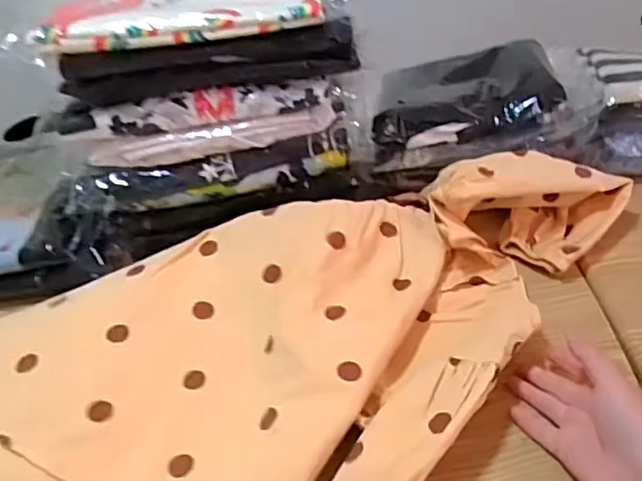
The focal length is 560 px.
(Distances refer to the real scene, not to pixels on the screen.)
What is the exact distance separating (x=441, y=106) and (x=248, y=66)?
0.657 feet

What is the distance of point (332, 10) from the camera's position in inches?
20.17

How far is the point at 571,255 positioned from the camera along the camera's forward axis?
0.515m

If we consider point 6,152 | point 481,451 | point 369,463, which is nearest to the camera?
point 369,463

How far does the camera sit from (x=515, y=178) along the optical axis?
55.5cm

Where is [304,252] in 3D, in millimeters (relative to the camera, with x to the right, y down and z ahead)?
(-12, 12, 525)

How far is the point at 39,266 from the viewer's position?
1.944ft

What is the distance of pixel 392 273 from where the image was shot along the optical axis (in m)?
0.524

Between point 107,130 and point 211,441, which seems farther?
point 107,130

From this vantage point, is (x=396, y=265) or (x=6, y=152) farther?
(x=6, y=152)

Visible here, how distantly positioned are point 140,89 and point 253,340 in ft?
0.796

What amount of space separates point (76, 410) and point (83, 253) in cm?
17.7

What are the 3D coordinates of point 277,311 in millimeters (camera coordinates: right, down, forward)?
(-35, 63, 503)

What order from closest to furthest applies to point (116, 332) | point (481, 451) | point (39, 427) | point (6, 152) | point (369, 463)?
point (369, 463) → point (481, 451) → point (39, 427) → point (116, 332) → point (6, 152)

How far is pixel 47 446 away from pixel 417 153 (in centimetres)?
43.4

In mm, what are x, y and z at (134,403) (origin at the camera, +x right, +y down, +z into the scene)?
(-144, 131, 475)

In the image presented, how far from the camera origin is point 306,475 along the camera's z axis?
0.401 meters

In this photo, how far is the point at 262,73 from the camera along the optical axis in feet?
1.772

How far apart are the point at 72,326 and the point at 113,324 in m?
0.035

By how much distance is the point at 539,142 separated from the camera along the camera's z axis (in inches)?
24.77

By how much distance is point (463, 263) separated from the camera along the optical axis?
1.836ft

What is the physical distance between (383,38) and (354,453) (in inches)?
50.22

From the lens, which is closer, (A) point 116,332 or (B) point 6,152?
(A) point 116,332
